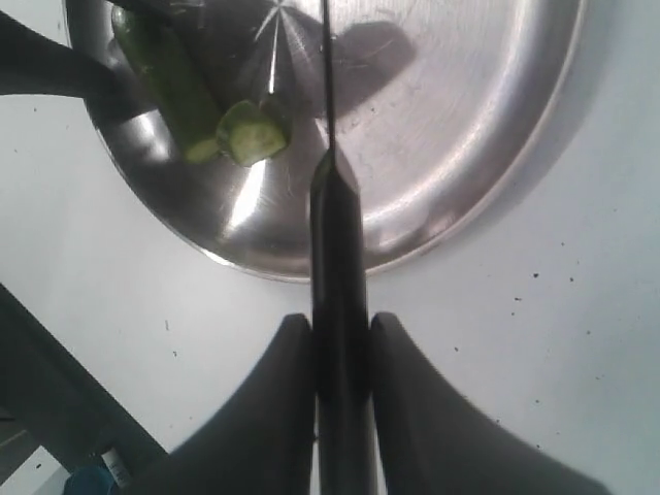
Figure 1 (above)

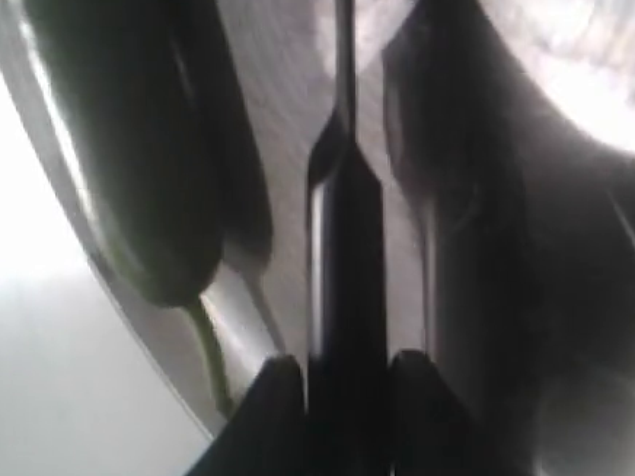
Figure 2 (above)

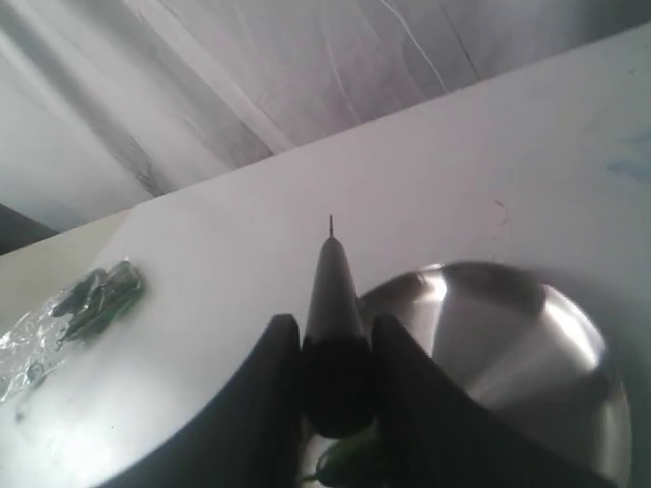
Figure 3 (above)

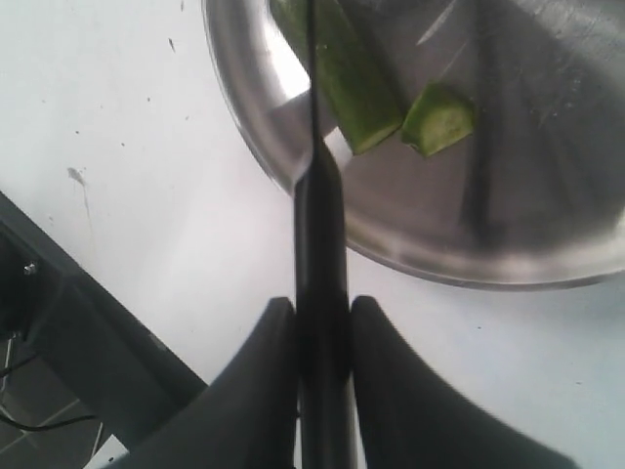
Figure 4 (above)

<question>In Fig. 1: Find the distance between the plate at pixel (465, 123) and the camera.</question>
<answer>21.0 cm</answer>
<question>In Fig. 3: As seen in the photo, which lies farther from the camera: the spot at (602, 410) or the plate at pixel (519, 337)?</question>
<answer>the plate at pixel (519, 337)</answer>
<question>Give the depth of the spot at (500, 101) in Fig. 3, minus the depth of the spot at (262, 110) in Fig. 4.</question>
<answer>30.0 cm</answer>
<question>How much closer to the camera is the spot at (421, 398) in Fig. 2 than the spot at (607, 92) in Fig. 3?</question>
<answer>37.1 cm</answer>
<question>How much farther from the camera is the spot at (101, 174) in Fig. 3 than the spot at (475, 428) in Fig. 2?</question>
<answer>114.0 cm</answer>
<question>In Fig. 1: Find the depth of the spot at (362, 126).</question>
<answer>23.1 cm</answer>
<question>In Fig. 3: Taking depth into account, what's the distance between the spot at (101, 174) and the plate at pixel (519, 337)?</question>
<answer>113.1 cm</answer>
